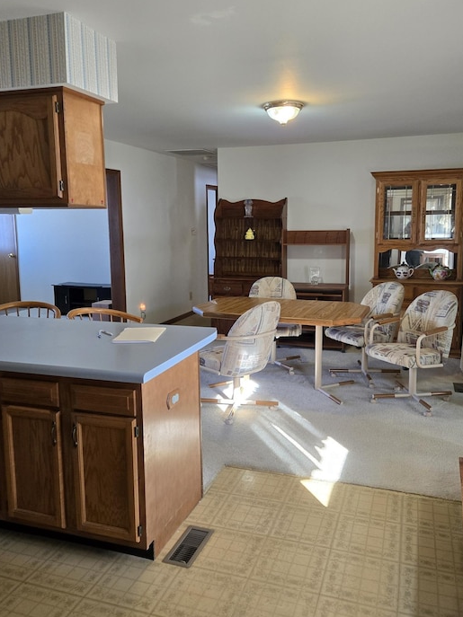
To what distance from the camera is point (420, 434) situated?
3461mm

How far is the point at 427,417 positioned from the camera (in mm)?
3760

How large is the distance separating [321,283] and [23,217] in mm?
5187

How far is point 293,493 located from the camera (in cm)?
273

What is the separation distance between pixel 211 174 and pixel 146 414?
22.9ft

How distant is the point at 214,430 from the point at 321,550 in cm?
143

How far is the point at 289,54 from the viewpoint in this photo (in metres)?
2.86

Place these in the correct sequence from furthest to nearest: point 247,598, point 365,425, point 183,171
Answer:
point 183,171
point 365,425
point 247,598

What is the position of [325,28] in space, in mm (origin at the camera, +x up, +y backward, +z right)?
(1393, -2486, 469)

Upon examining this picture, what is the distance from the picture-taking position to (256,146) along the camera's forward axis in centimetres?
631

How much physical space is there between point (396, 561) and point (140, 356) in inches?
55.2

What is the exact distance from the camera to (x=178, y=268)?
7.60 m

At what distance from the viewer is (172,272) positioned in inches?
292

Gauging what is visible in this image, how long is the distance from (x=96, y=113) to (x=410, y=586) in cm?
270

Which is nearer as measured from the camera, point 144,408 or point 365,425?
point 144,408

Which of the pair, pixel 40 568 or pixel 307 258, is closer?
pixel 40 568

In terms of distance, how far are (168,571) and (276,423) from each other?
1.67 metres

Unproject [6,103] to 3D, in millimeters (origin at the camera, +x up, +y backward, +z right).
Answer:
(1035, -2581, -1133)

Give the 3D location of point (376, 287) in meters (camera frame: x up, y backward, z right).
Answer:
(0.20, -4.81, 1.38)

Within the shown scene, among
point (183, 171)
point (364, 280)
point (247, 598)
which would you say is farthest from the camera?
point (183, 171)

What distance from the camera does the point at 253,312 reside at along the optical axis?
3.47 metres

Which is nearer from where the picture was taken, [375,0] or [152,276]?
[375,0]

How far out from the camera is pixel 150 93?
376cm
